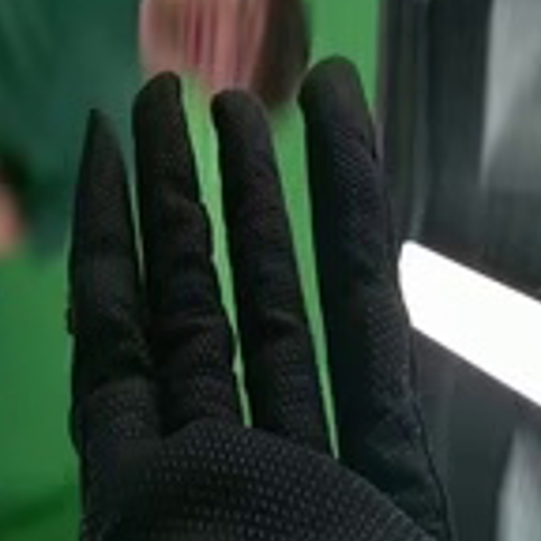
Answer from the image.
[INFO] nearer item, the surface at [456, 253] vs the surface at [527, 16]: the surface at [527, 16]
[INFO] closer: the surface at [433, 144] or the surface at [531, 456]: the surface at [531, 456]
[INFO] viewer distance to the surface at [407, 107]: 9.5 feet
